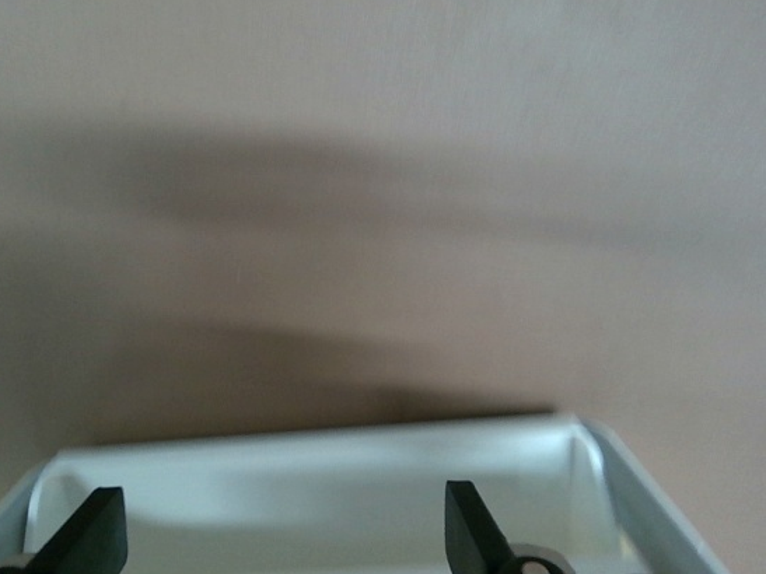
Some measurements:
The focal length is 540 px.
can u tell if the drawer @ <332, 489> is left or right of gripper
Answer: right
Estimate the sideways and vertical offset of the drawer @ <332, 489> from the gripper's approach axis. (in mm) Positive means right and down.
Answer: (15, 35)
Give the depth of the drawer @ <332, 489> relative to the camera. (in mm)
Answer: 246
